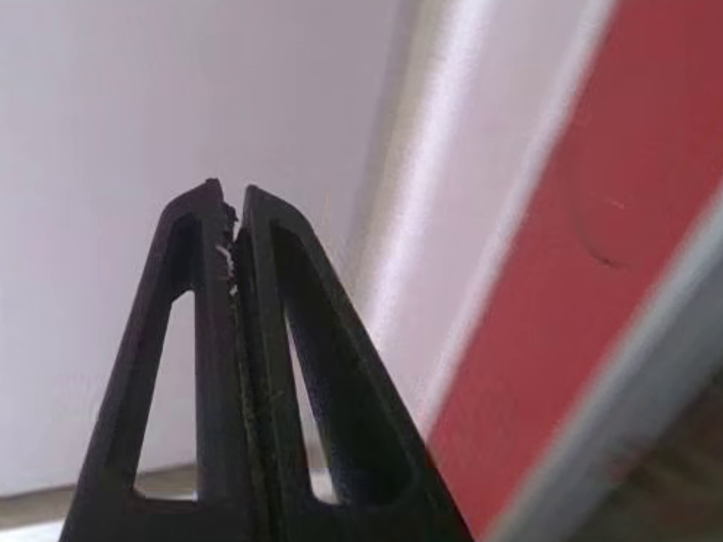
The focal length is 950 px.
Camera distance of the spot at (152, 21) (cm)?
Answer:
62.0 cm
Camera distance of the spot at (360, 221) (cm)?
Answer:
87.6 cm
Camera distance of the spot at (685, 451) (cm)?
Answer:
93.9 cm
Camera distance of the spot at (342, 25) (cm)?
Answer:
68.2 cm
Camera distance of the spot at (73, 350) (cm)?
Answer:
90.5 cm
